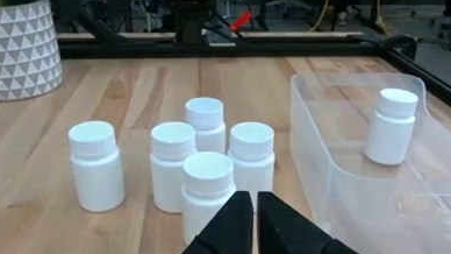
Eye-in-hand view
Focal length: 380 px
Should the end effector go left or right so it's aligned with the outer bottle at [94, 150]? Left
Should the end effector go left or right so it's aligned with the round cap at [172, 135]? Left
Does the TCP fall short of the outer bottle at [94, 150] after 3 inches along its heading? Yes
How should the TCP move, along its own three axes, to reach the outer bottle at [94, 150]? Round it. Left: 11 centimeters, then down: 5 centimeters, then forward: 18 centimeters
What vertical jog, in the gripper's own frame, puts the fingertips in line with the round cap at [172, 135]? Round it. Down: 4 centimeters
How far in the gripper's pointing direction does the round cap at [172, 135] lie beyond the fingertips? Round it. About 19 centimeters
